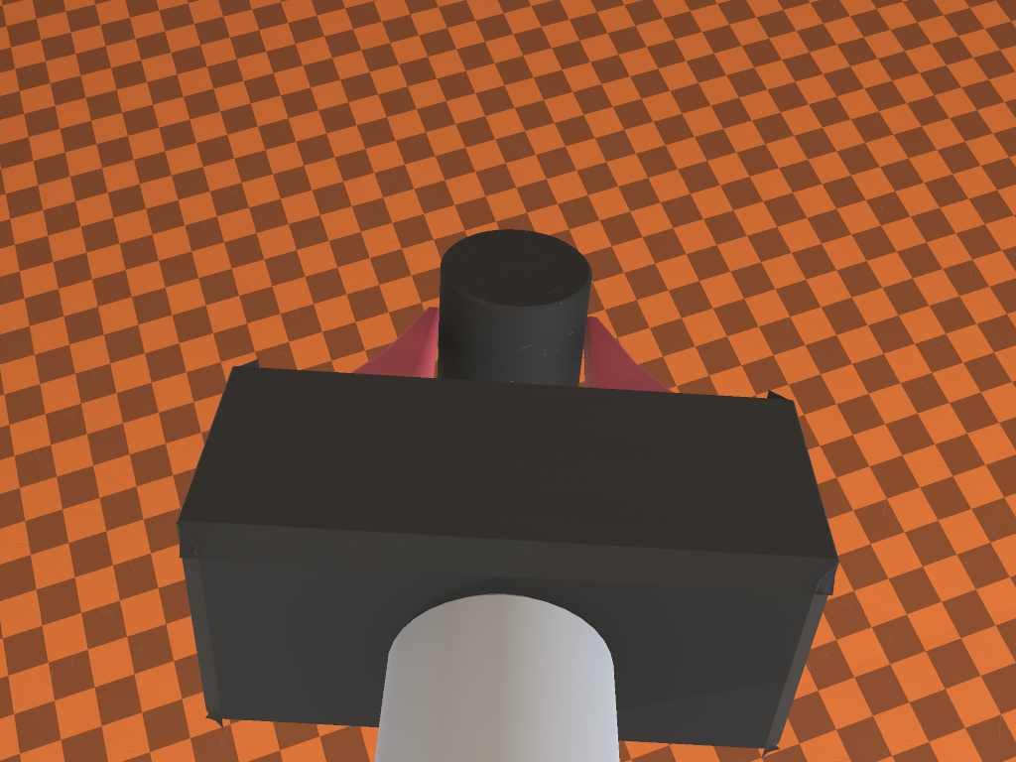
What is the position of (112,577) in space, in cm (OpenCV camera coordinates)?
(-44.1, 22.0, 128.6)

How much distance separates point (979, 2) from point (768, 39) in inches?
12.69

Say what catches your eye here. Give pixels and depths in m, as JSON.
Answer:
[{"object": "cylinder", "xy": [513, 309], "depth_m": 0.300}]

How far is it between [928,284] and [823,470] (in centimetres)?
30.3

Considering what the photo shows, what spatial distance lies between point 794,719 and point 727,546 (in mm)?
1075

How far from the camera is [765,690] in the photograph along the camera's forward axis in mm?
237

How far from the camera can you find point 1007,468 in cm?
134.2

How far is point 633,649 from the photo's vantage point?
0.754ft

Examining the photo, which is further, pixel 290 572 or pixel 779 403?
pixel 779 403

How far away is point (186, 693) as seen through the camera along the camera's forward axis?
1.228 metres

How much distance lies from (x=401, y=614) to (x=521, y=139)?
54.81 inches

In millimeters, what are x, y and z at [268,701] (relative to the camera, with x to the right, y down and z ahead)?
(-50, 68, 243)

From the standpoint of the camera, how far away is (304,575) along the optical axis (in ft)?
0.719

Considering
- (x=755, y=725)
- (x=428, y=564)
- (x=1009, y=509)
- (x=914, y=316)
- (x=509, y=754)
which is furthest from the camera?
(x=914, y=316)

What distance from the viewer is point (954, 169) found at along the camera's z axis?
1.540 m

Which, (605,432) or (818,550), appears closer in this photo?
(818,550)

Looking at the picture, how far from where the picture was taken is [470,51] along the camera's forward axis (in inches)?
64.50

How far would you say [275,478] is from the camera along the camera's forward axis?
0.750 ft
